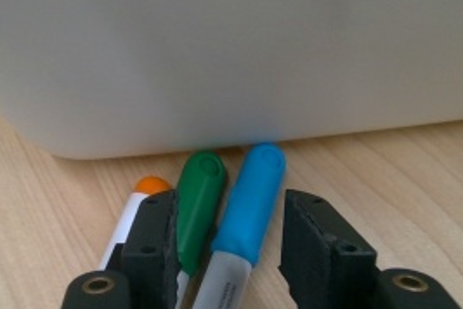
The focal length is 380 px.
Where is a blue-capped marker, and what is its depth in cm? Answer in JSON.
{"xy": [248, 214], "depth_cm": 13.2}
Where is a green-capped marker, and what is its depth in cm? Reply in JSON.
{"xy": [202, 198], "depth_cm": 13.5}
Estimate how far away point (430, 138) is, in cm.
16.1
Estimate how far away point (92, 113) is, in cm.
11.7
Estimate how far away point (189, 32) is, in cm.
9.0
